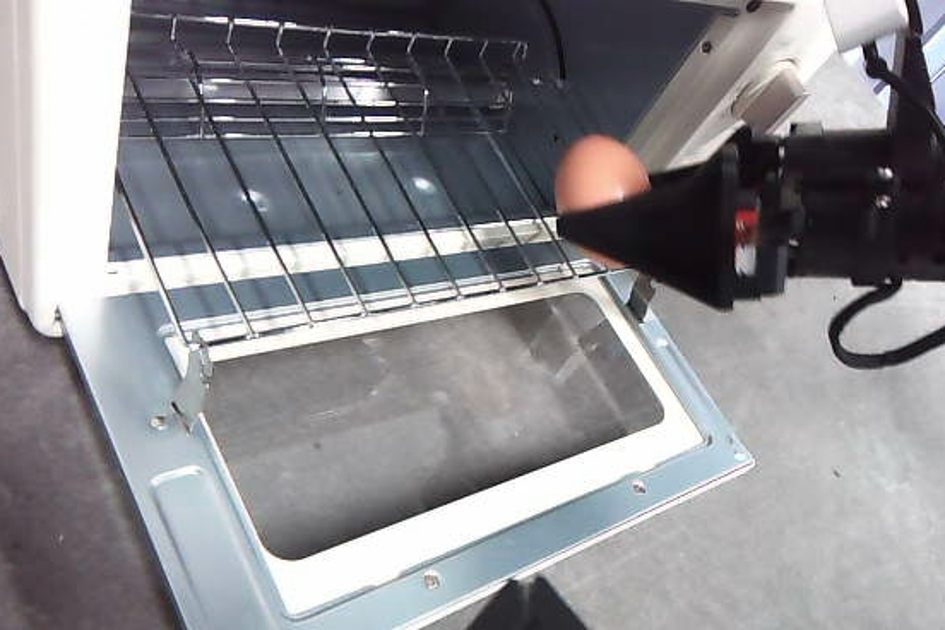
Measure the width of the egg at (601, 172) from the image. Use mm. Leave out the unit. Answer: 38
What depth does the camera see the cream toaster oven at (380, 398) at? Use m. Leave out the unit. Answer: 0.384
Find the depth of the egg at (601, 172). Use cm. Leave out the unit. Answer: 34.4
